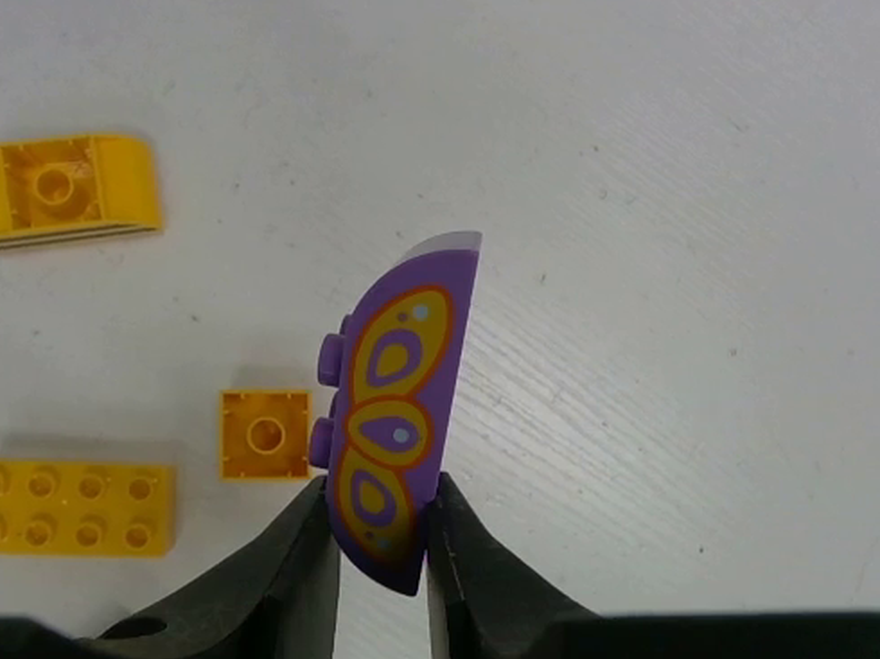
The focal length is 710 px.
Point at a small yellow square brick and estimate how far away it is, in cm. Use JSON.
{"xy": [268, 435], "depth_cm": 24.7}
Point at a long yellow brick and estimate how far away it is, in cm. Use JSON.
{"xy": [70, 507], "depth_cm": 23.9}
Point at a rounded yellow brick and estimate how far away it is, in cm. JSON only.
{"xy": [67, 191], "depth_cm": 24.2}
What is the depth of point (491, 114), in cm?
28.5
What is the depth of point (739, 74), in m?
0.30
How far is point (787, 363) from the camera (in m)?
0.30
